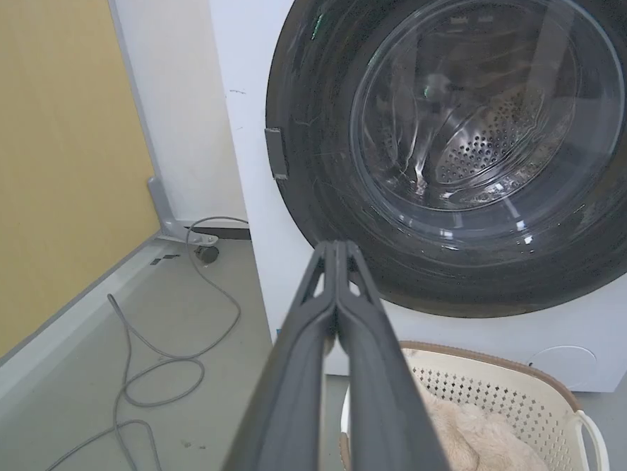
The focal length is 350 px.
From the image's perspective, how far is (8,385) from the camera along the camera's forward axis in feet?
2.489

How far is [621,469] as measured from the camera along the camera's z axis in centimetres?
47.6

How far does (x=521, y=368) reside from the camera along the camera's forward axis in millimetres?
488

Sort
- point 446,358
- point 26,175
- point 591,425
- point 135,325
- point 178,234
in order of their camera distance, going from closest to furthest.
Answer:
point 591,425 < point 446,358 < point 26,175 < point 135,325 < point 178,234

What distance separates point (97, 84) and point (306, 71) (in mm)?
781

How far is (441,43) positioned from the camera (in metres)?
0.379

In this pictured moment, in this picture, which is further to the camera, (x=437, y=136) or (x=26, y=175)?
(x=26, y=175)

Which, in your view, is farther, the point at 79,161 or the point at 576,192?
the point at 79,161

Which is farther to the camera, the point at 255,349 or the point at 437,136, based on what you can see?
the point at 255,349

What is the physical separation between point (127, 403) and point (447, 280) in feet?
2.178

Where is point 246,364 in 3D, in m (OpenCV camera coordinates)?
(-0.145, 0.279, 0.761)

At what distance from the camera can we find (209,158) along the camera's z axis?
1105mm

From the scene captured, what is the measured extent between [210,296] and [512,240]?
0.785m

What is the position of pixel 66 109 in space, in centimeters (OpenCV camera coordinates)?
(-57.4, -29.4, 83.0)

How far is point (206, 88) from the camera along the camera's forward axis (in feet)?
3.264

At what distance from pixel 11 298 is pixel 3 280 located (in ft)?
0.141

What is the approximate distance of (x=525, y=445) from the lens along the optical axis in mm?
416

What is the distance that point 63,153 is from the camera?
0.837m

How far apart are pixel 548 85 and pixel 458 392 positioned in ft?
1.539

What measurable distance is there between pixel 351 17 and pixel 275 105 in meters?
0.124

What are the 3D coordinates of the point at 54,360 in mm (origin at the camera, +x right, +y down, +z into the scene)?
(-600, 290, 835)

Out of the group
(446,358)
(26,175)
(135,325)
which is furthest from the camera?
(135,325)

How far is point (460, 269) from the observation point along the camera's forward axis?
454 millimetres
